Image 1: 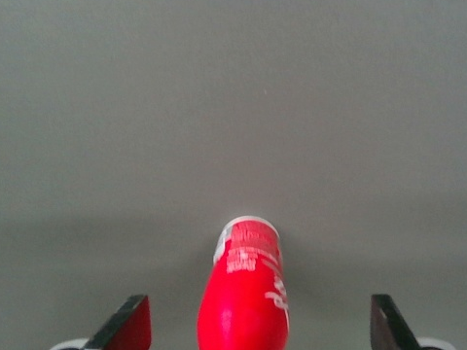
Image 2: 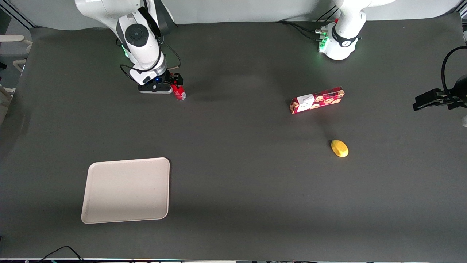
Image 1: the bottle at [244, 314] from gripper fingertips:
0.03m
